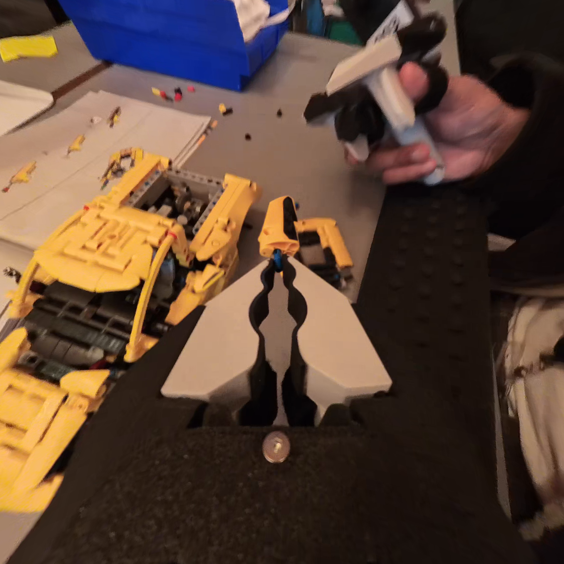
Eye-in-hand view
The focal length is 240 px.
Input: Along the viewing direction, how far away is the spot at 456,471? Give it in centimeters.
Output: around 4.9 cm
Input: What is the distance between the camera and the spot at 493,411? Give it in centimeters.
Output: around 15.2 cm
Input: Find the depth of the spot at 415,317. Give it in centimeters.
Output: around 18.6 cm
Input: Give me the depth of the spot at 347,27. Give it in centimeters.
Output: around 55.1 cm
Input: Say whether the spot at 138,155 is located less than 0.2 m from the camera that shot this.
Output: no
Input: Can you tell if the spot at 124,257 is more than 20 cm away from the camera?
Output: no
